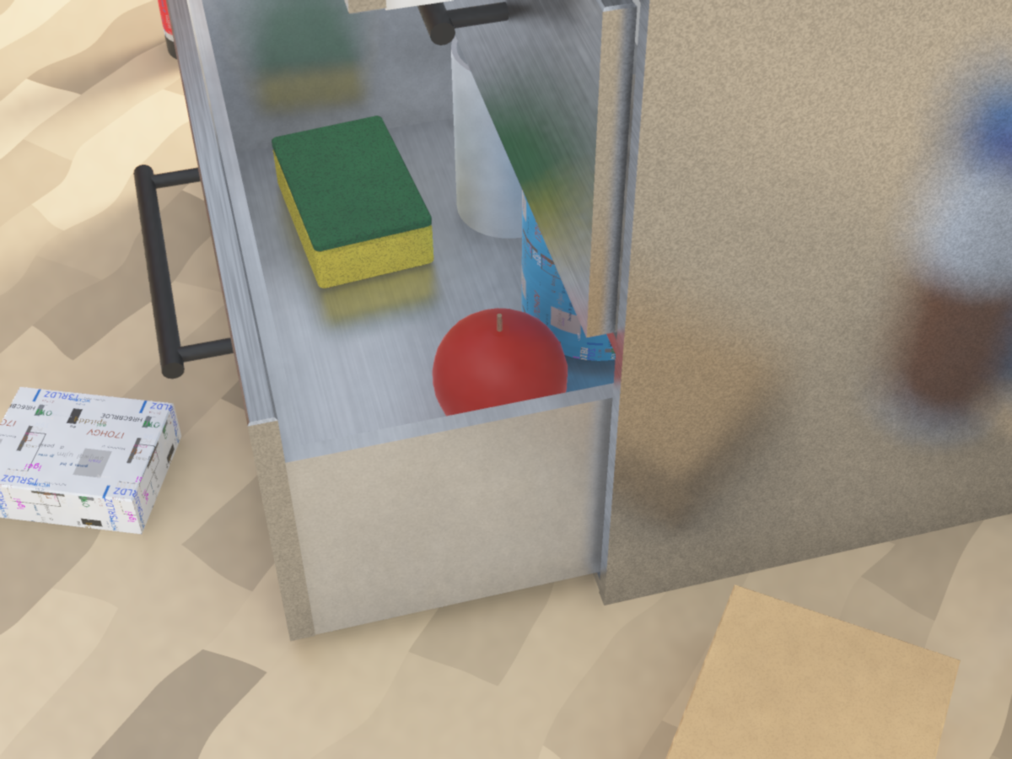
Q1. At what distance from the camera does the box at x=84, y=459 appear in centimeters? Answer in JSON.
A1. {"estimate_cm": 73.7}

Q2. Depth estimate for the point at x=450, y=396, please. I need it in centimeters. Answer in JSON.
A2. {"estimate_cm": 73.3}

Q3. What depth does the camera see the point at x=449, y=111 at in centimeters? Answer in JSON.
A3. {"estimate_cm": 96.1}

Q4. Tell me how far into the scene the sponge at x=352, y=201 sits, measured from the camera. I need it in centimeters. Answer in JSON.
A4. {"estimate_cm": 84.9}

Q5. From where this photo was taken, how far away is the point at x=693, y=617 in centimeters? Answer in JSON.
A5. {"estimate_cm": 70.2}

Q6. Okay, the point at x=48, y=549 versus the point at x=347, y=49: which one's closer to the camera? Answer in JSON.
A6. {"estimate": "point at x=48, y=549"}

